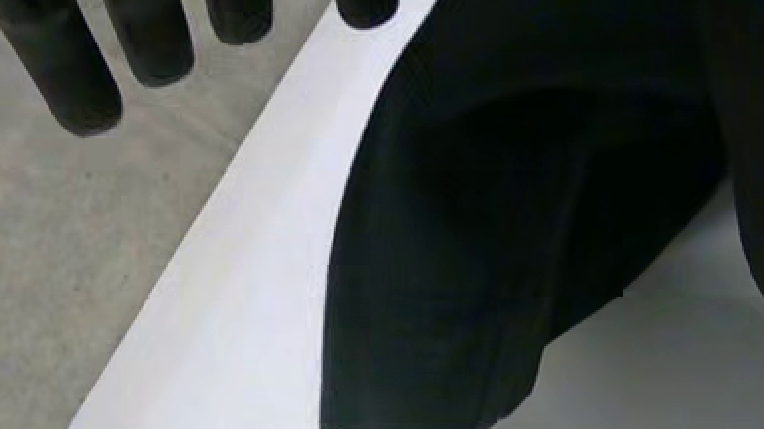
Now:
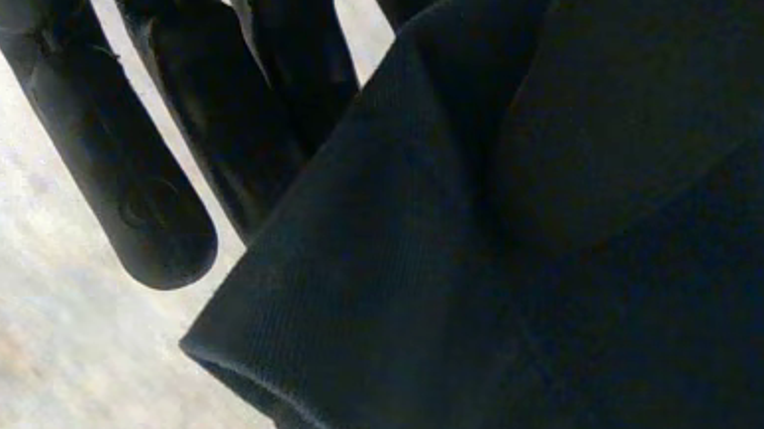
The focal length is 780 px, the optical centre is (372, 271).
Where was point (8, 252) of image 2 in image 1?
out of view
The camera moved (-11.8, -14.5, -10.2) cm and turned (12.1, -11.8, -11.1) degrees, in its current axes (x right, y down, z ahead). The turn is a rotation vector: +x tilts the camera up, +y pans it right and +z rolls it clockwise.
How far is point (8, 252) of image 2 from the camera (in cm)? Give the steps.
In image 1: out of view, so can't triangulate
Depth ≈ 63.8 cm
